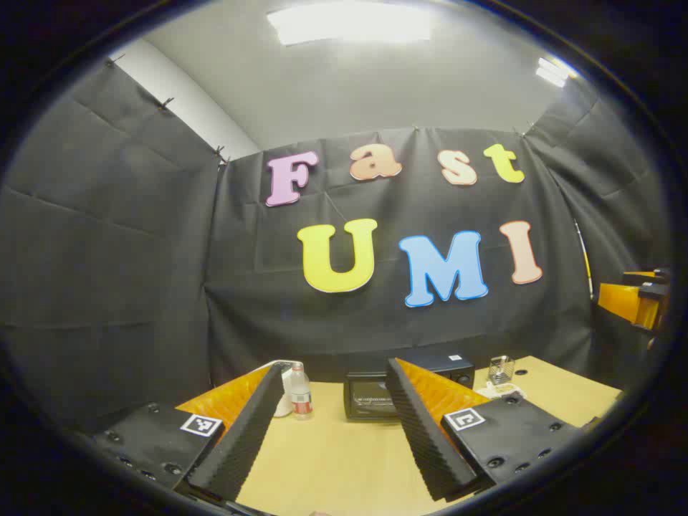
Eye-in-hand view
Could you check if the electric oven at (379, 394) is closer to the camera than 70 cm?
yes
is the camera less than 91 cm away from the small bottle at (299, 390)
yes
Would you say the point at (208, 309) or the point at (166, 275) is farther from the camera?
point at (208, 309)
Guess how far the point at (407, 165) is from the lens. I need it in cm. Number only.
106.6
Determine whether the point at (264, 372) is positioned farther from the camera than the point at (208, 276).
no
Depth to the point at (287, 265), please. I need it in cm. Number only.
100.8
